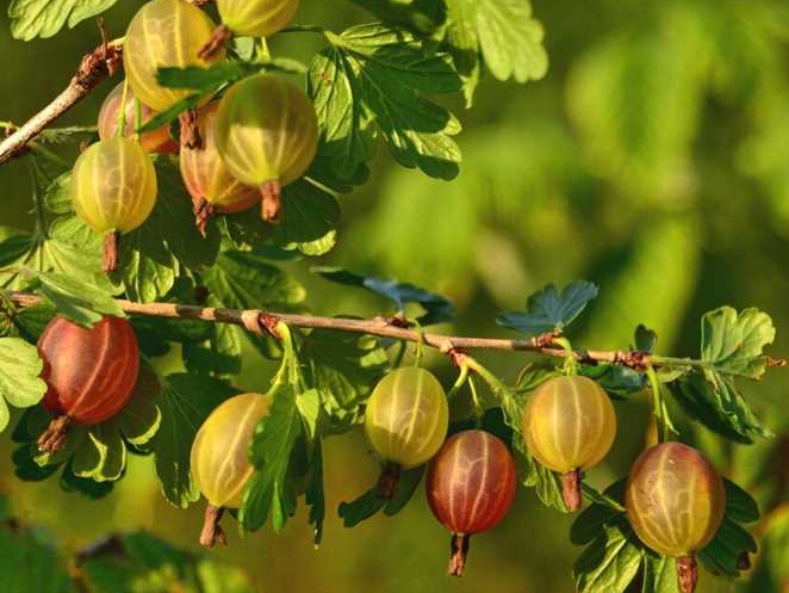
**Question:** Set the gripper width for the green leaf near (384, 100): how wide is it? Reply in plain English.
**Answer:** Something like 32mm.

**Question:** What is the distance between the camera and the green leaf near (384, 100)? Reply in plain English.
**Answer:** Roughly 352mm from the viewpoint.

